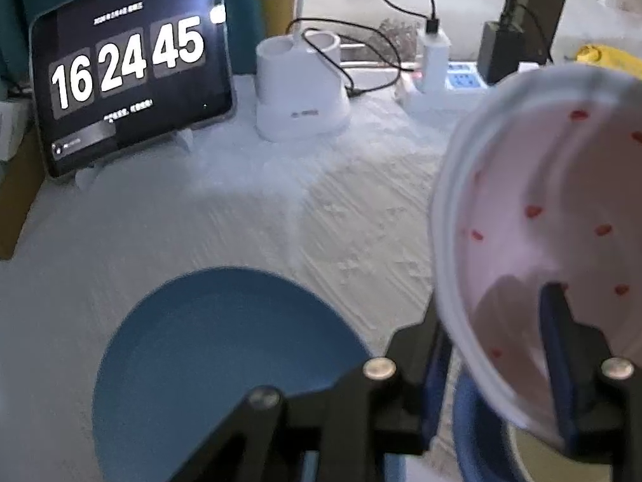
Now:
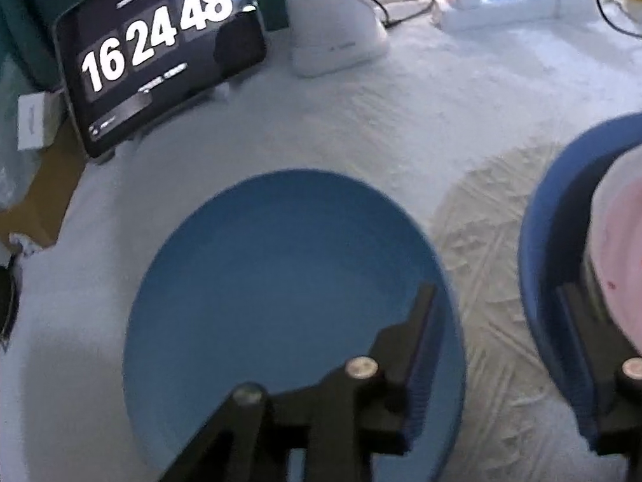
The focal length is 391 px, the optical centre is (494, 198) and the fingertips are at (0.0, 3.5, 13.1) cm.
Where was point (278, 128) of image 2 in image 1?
[236, 195]
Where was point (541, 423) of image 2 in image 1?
out of view
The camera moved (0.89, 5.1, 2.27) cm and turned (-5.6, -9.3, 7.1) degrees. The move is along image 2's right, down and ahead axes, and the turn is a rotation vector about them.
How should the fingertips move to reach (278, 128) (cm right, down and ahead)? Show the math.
Same point in image 1: (236, 195)
Lens distortion: too large to triangulate
Estimated depth ≈ 28.8 cm
Right of the camera ≈ -18.1 cm
Down from the camera ≈ -5.8 cm
From the fingertips = (right, down, depth) - fingertips = (-18.1, -5.8, 28.8) - (0.0, 3.5, 13.1) = (-18.1, -9.3, 15.7) cm
Would the fingertips close on that exact spot? no
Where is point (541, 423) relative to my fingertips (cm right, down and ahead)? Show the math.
Same point in image 1: out of view, so can't triangulate
Estimated depth ≈ 16.0 cm
Right of the camera ≈ 2.2 cm
Down from the camera ≈ 10.5 cm
From the fingertips = (right, down, depth) - fingertips = (2.2, 10.5, 16.0) - (0.0, 3.5, 13.1) = (2.2, 7.0, 2.9) cm
Would the fingertips close on that exact spot? no
